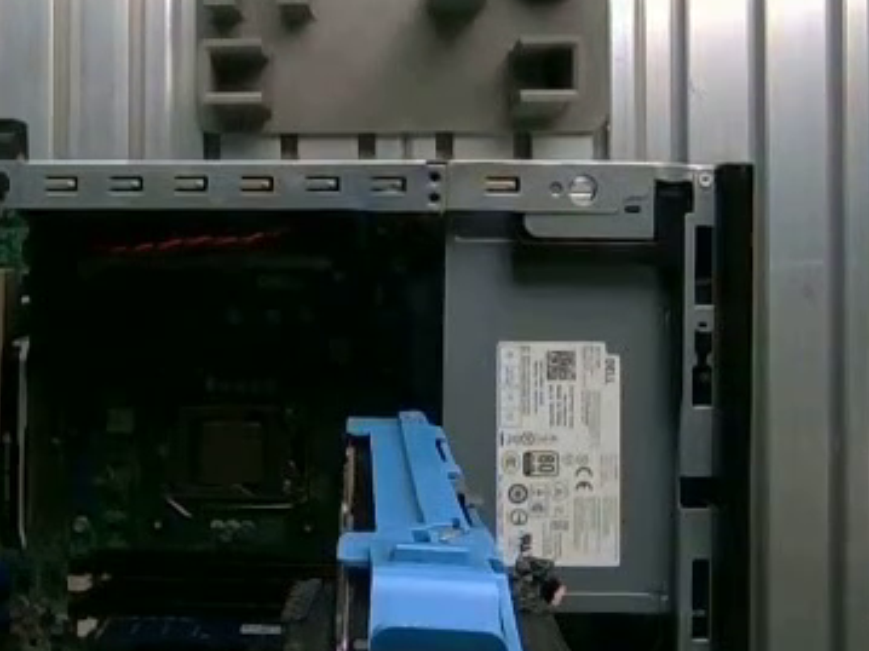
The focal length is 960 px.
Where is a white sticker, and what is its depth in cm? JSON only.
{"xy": [560, 388], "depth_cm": 33.0}
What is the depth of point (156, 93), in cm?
49.0
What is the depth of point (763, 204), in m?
0.479
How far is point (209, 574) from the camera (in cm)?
46.9
